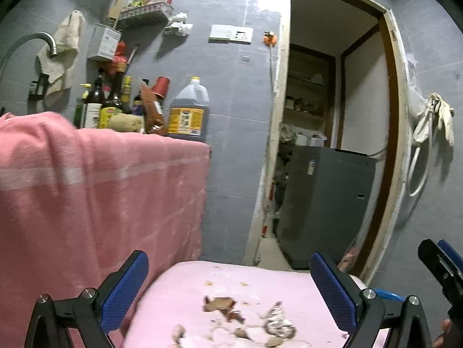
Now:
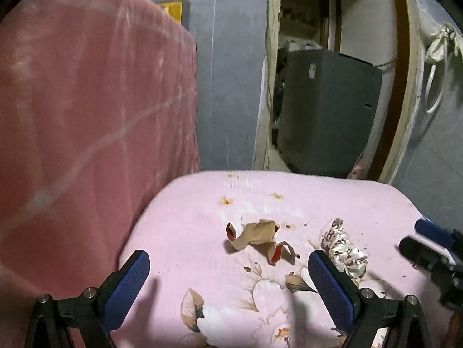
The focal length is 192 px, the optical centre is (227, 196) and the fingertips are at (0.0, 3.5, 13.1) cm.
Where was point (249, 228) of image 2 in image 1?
[217, 299]
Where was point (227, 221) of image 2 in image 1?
[207, 294]
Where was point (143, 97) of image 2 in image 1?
[167, 210]
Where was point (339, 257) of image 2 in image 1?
[272, 323]
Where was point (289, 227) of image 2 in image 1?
[246, 304]
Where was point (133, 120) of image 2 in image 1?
[161, 225]
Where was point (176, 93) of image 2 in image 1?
[189, 200]
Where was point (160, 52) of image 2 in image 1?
[180, 176]
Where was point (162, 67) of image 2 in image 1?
[180, 186]
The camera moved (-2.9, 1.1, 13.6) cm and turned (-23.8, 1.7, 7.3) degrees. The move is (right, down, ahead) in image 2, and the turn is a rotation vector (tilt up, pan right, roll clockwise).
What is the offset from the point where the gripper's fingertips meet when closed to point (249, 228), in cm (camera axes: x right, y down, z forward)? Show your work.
Match in image 1: (217, 299)
Lens distortion: large, but it has little effect on this depth
With the camera's turn undone = (217, 299) rotated by (23.8, -1.7, -7.3) degrees = (220, 212)
Parallax in x = 220 - 249 = -29 px
Pixels from centre = 220 - 227 = -7 px
Depth = (focal length × move right - pixels from centre × move ahead) / parallax = (192 × (-2.9) - (-7) × 13.6) / (-29) = (-556.8 - (-95.2)) / (-29) = -461.6 / (-29) = 15.9 cm
Right of the camera = (x - centre x) × depth / focal length = (249 - 227) × 15.9 / 192 = 1.8 cm
Down from the camera = (y - centre y) × depth / focal length = (228 - 196) × 15.9 / 192 = 2.6 cm
From the fingertips = (right, down, depth) - fingertips = (1.8, 2.6, 15.9) - (0.0, 3.5, 13.1) = (1.8, -0.9, 2.8) cm
Would the fingertips close on that exact spot? no
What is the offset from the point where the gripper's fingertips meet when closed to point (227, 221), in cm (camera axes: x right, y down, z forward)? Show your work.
Match in image 1: (207, 294)
Lens distortion: large, but it has little effect on this depth
With the camera's turn undone = (207, 294) rotated by (23.8, -1.7, -7.3) degrees = (210, 209)
Parallax in x = 210 - 227 = -17 px
Pixels from centre = 210 - 227 = -17 px
Depth = (focal length × move right - pixels from centre × move ahead) / parallax = (192 × (-2.9) - (-17) × 13.6) / (-17) = (-556.8 - (-231.2)) / (-17) = -325.6 / (-17) = 19.2 cm
Right of the camera = (x - centre x) × depth / focal length = (227 - 227) × 19.2 / 192 = 0.0 cm
Down from the camera = (y - centre y) × depth / focal length = (221 - 196) × 19.2 / 192 = 2.5 cm
From the fingertips = (right, down, depth) - fingertips = (0.0, 2.5, 19.2) - (0.0, 3.5, 13.1) = (0.0, -1.0, 6.1) cm
Would the fingertips close on that exact spot? no
